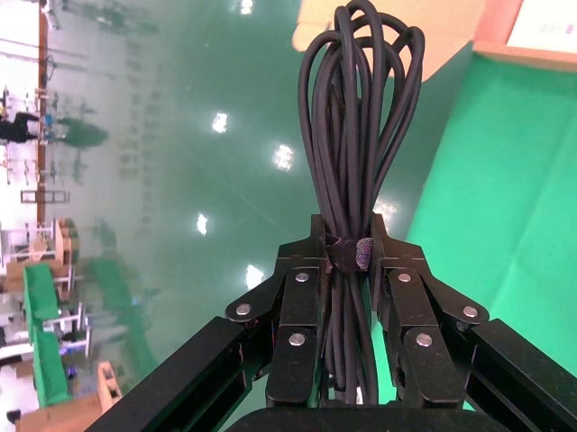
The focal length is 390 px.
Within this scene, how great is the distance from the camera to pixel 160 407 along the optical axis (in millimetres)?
79

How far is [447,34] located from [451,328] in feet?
1.009

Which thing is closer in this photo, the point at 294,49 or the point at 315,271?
the point at 315,271

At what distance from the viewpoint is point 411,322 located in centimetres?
9.7

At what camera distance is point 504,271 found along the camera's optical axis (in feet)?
1.054

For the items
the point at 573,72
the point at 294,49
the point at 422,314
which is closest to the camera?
the point at 422,314

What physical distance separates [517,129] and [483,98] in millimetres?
40

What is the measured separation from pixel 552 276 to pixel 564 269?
0.037 ft

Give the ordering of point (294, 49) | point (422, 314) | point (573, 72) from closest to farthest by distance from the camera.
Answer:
point (422, 314)
point (573, 72)
point (294, 49)

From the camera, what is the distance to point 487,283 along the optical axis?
333mm

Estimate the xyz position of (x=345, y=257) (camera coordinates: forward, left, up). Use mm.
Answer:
(150, -22, -16)

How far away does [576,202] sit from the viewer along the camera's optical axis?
277 millimetres

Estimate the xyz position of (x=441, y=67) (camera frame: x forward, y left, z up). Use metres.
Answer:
(0.341, -0.137, 0.134)

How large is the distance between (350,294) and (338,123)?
66mm

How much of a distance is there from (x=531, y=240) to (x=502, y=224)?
26 millimetres

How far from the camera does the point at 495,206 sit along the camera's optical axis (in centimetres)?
32.3

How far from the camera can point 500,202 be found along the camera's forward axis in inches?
12.57

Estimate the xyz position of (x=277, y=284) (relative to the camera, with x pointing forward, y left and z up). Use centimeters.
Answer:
(12.3, 0.3, -2.2)

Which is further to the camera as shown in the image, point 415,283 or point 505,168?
point 505,168

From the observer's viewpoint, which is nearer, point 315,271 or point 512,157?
point 315,271

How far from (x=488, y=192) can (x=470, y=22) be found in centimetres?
14.2

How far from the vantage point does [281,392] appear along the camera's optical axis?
79 millimetres

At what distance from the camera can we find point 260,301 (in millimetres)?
114
